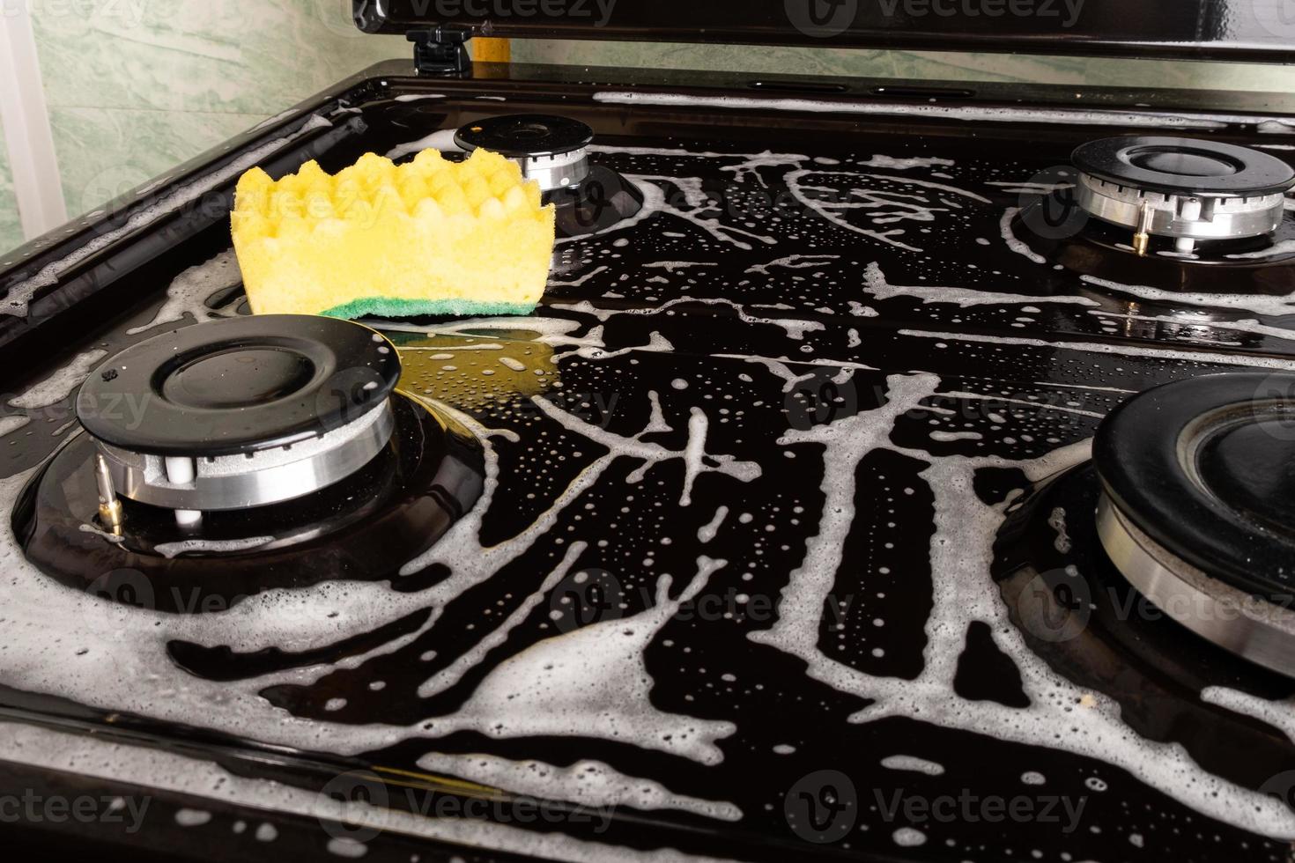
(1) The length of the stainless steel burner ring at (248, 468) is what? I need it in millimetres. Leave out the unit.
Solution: 64
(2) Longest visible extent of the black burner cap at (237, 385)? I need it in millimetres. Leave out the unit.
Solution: 78
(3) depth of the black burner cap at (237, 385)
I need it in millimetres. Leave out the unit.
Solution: 429
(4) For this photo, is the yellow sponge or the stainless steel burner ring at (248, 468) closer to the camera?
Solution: stainless steel burner ring
